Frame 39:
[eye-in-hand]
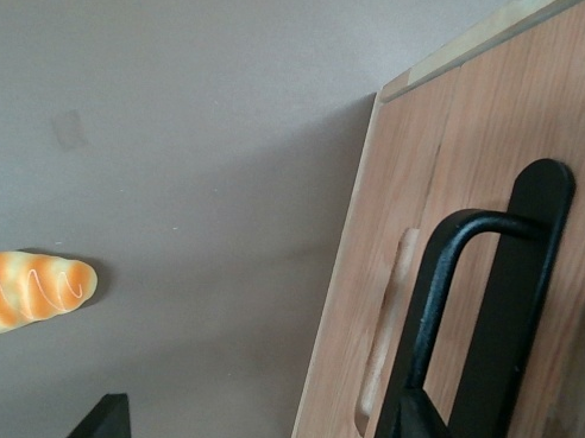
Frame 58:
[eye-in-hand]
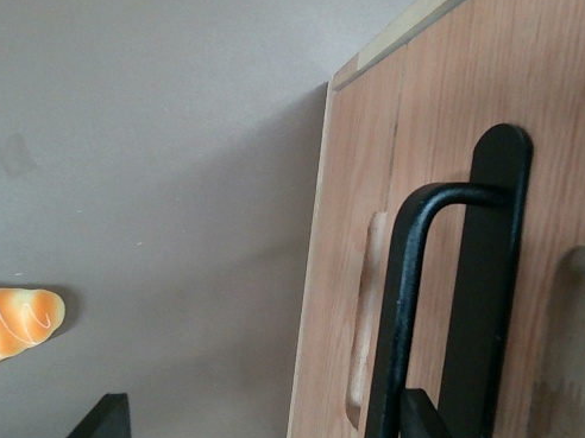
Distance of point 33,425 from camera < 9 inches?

no

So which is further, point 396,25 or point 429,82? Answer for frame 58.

point 396,25

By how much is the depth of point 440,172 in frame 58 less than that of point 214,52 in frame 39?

7.6 inches

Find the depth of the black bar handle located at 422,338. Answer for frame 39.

around 5.7 inches

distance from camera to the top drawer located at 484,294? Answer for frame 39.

around 6.5 inches

